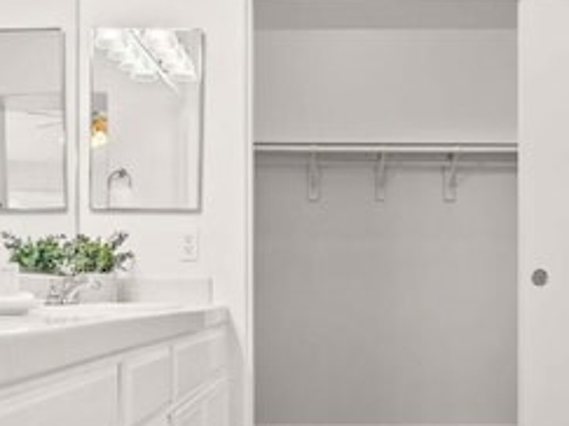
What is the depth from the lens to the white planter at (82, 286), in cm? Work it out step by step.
Edges: (19, 286), (121, 289)
Actual size parallel to the image plane ≈ 31.4 cm
Apparent size = √((121 - 19)² + (289 - 286)²) = 102 px
Focal length ≈ 810 px
Distance from the camera = focal length × actual size / apparent size = 810 × 31.4 / 102 = 249.4 cm
